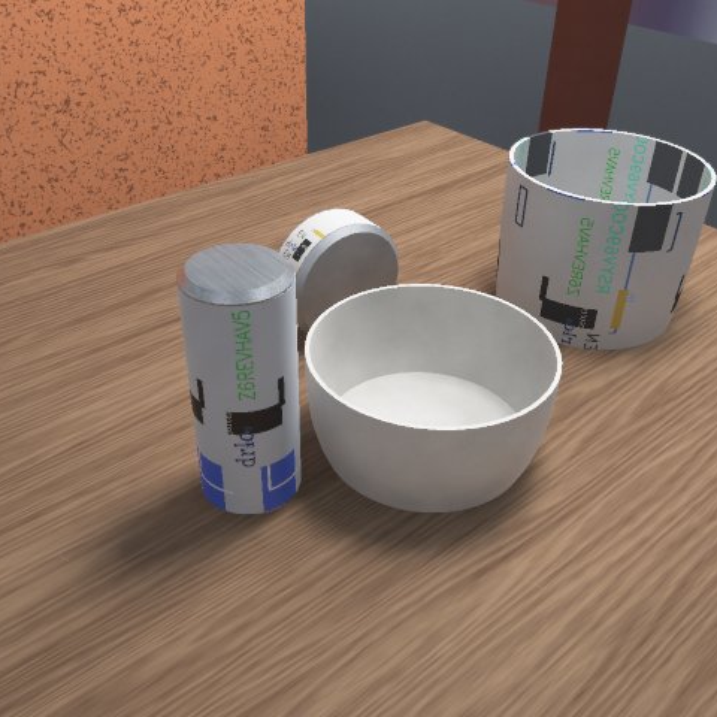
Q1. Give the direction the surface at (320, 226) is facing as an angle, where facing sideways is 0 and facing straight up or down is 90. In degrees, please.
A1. 72

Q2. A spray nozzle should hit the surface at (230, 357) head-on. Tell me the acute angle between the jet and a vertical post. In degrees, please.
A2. 90

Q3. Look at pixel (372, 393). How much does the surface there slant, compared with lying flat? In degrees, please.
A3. 0

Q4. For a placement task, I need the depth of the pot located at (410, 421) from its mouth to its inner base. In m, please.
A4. 0.06

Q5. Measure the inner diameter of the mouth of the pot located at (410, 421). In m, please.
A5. 0.13

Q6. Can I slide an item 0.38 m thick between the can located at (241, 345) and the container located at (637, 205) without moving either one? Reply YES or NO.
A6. NO

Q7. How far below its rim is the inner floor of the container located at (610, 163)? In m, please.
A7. 0.11

